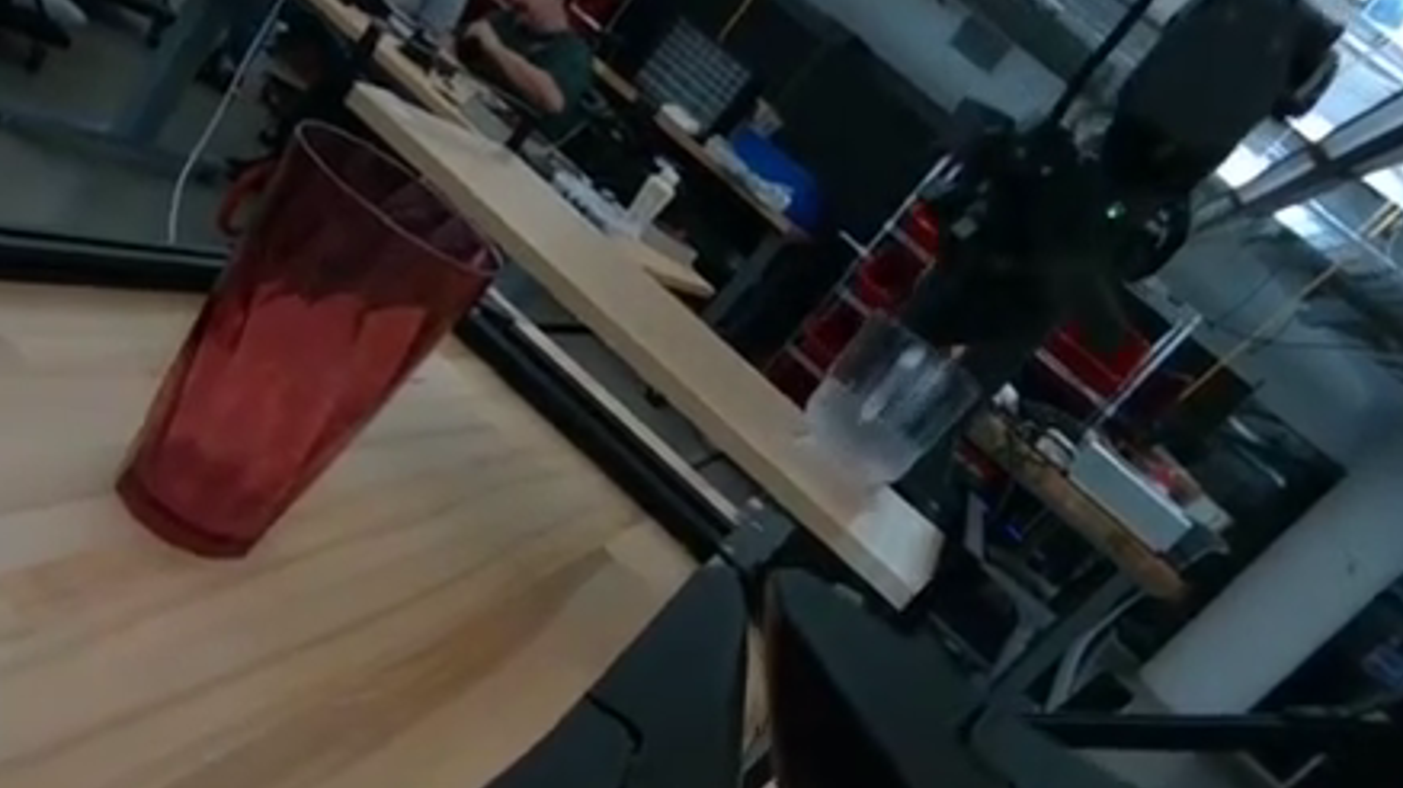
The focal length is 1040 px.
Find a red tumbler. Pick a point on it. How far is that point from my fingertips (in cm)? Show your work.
Where the fingertips would meet: pixel (759, 626), depth ≈ 11.0 cm
Red tumbler: pixel (360, 270), depth ≈ 36.3 cm
Forward = object depth − fingertip depth = 36.3 − 11.0 = 25.3 cm
Right of the fingertips ≈ -11.6 cm
Down from the fingertips ≈ -8.0 cm
Distance = √(forward² + right² + down²) = √(25.3² + (-11.6)² + (-8.0)²) = 29.0 cm
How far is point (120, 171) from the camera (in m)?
3.11
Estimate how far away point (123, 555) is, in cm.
38.3
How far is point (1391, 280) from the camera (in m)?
4.15
